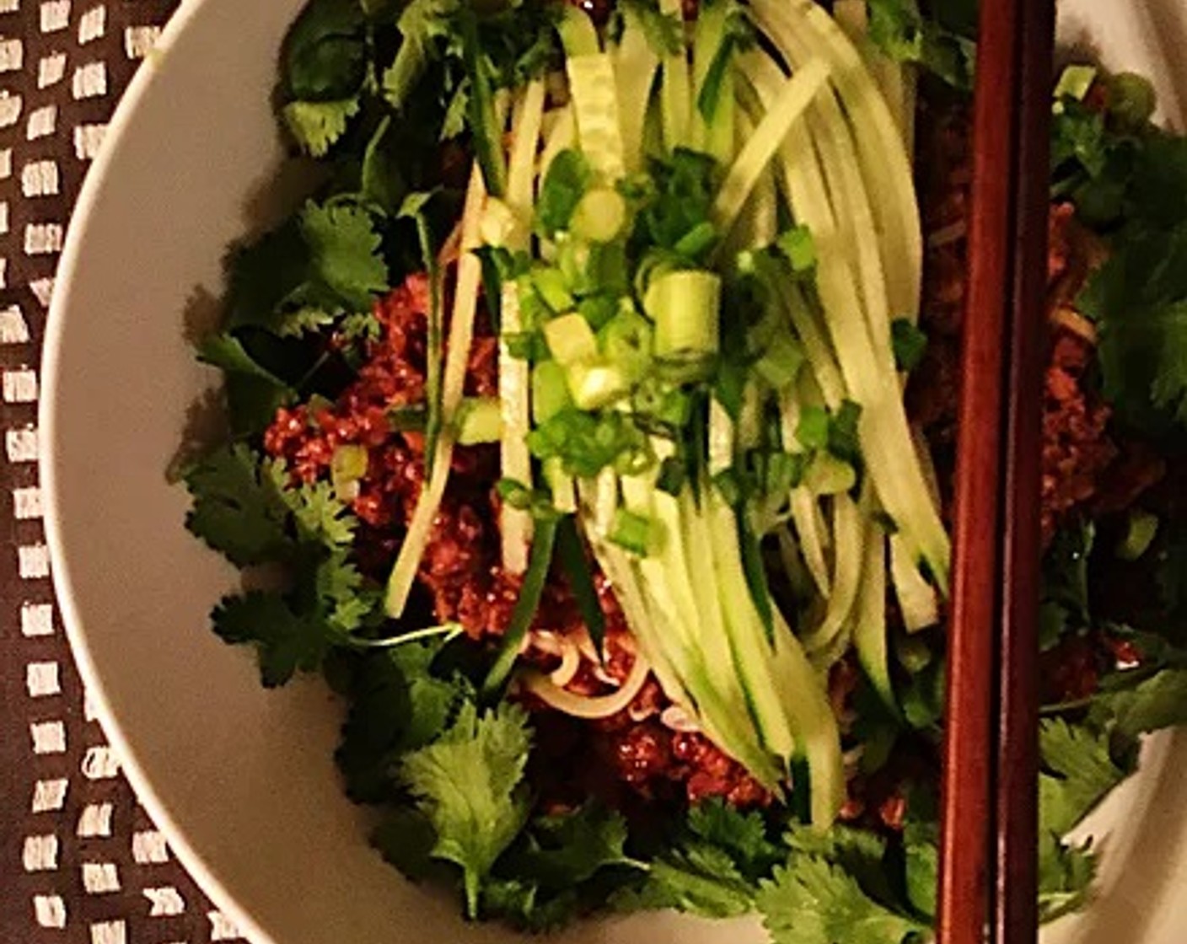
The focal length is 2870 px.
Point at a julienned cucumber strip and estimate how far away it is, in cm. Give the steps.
Location: (861, 361)
Endpoints: (750, 61), (942, 589)
Size in the image = sqrt((942 - 750)**2 + (589 - 61)**2) = 562 px
Real size ~ 8.8 cm
Depth = focal length * real size / size in the image = 2870 * 8.8 / 562 = 44.9 cm
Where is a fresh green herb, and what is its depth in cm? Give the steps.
Location: (474, 790)
Endpoints: (467, 911), (483, 711)
Size in the image = sqrt((483 - 467)**2 + (911 - 711)**2) = 201 px
Real size ~ 3.2 cm
Depth = focal length * real size / size in the image = 2870 * 3.2 / 201 = 45.7 cm
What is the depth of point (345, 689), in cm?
47.7
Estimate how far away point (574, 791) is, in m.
0.473
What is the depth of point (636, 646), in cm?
46.3
